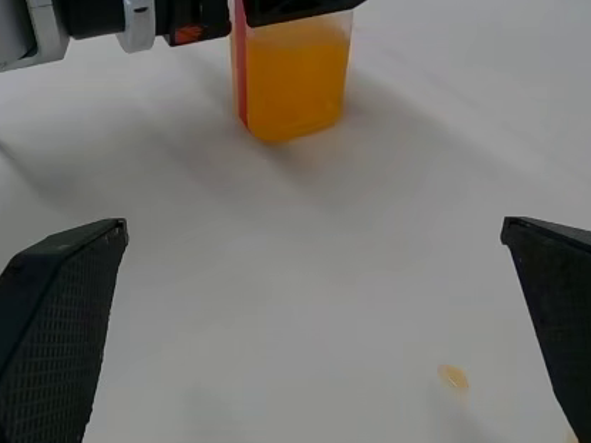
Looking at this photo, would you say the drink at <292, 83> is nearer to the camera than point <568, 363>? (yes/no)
No
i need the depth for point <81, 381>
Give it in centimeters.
8.0cm
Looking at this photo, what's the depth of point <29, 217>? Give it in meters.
0.254m
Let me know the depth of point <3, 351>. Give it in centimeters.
6.0cm
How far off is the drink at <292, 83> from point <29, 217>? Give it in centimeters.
14.1cm
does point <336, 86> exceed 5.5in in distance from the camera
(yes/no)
Yes
